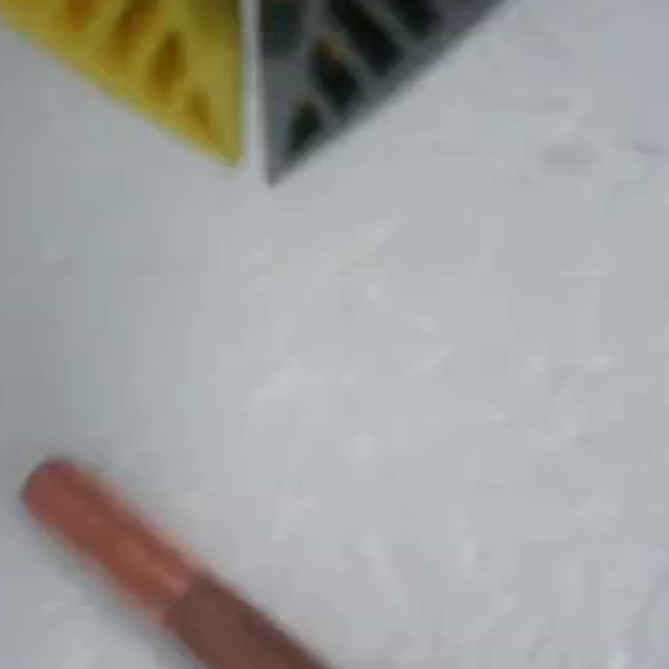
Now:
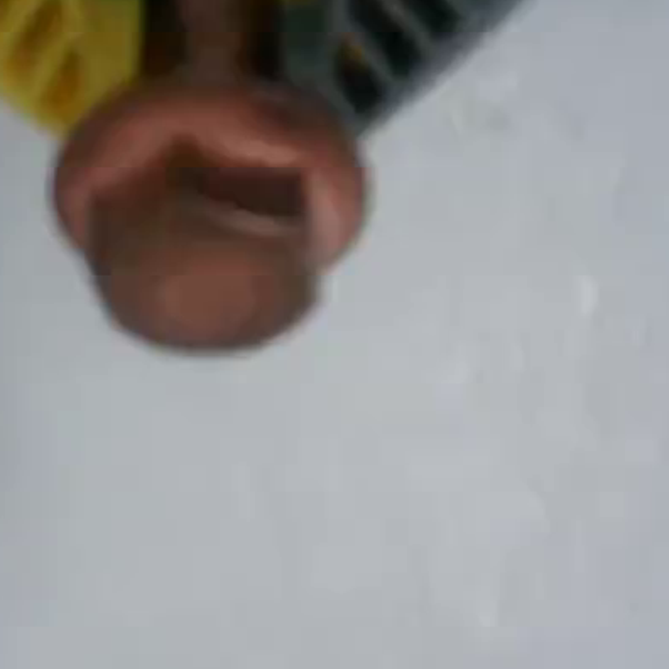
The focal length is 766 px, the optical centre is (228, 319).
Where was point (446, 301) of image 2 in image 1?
[353, 274]
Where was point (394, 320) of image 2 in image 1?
[311, 295]
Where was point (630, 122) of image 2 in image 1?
[474, 108]
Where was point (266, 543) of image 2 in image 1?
[220, 540]
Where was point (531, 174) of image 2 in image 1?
[404, 156]
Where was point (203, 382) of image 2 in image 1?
[145, 372]
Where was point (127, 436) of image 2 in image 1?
[74, 437]
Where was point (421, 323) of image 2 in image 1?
[335, 296]
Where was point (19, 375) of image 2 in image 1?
out of view
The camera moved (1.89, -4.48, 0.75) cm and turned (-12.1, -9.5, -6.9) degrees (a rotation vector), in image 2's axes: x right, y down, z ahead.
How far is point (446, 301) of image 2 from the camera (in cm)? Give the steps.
Same point in image 1: (353, 274)
Lens distortion: small
Without the rotation = (353, 274) rotated by (12.1, 9.5, 6.9) degrees = (510, 126)
Parallax in y = 126 − 301 = -175 px
Pixels from centre = 126 − 319 = -193 px
Depth = (focal length × move down − pixels from centre × move ahead) / parallax = (766 × (-4.48) − (-193) × 0.75) / (-175) = (-3431.68 − (-144.75)) / (-175) = -3286.93 / (-175) = 18.8 cm
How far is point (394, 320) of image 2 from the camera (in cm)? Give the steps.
Same point in image 1: (311, 295)
Lens distortion: small
Without the rotation = (311, 295) rotated by (12.1, 9.5, 6.9) degrees = (460, 145)
Parallax in y = 145 − 320 = -175 px
Pixels from centre = 145 − 319 = -174 px
Depth = (focal length × move down − pixels from centre × move ahead) / parallax = (766 × (-4.48) − (-174) × 0.75) / (-175) = (-3431.68 − (-130.5)) / (-175) = -3301.18 / (-175) = 18.9 cm
